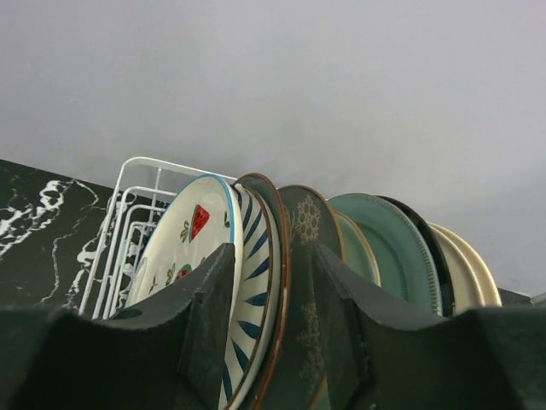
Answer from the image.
* **the point at (x=441, y=230) depth value:** 324 millimeters
* **spatial distance the point at (x=221, y=66) to the point at (x=441, y=230):** 258 millimeters
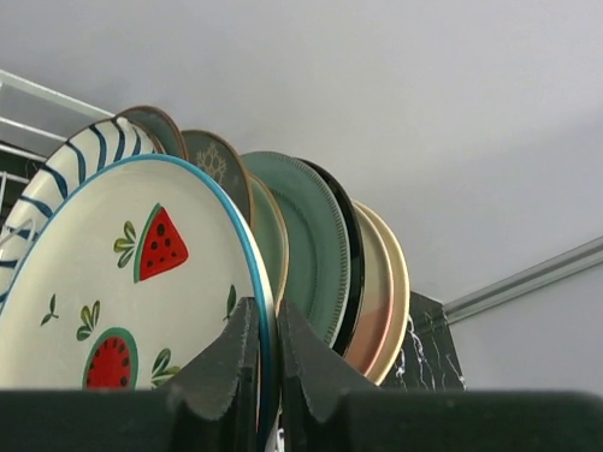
* **the point at (x=87, y=176) depth value:** 334 millimeters
* **spatial distance the point at (x=87, y=176) to the point at (x=500, y=207):** 475 millimeters
